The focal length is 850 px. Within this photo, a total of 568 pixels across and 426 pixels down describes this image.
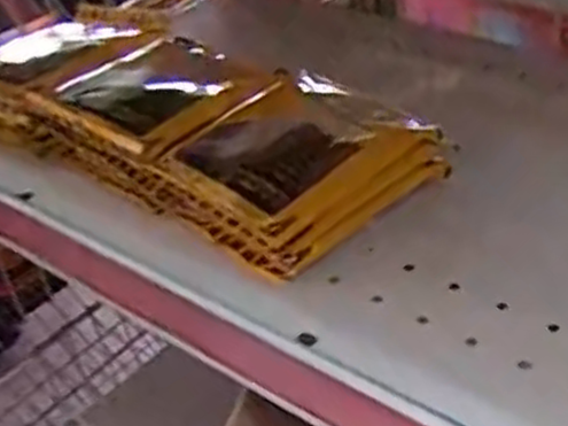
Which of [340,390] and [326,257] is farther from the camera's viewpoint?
[326,257]

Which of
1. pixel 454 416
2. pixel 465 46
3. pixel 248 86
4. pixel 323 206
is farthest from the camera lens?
pixel 465 46

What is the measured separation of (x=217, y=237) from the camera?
16.50 inches

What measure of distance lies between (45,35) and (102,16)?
0.04 meters

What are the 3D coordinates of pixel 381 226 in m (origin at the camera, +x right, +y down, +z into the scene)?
(0.048, 0.007, 0.412)

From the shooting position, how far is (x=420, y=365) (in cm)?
34.6

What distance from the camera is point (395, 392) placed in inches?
13.16

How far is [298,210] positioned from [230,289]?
0.172 ft

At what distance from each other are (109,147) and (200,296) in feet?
0.31

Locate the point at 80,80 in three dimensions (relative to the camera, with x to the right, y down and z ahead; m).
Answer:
(-0.111, -0.073, 0.488)

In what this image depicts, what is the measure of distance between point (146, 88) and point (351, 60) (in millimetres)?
296

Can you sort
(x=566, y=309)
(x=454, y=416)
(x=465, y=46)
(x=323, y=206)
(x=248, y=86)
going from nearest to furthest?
(x=454, y=416) → (x=566, y=309) → (x=323, y=206) → (x=248, y=86) → (x=465, y=46)

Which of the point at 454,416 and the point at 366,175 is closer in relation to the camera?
the point at 454,416

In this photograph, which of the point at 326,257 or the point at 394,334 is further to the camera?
the point at 326,257

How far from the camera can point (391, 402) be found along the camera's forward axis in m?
0.33

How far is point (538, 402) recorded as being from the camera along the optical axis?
12.67 inches

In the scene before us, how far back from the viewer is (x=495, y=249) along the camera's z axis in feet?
1.29

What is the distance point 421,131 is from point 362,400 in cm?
14.2

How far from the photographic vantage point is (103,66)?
19.58 inches

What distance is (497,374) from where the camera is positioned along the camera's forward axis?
0.34 m

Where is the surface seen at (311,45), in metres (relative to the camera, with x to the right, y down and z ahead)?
(0.023, -0.139, 0.711)

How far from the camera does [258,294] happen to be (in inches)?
15.58

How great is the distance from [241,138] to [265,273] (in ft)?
0.25
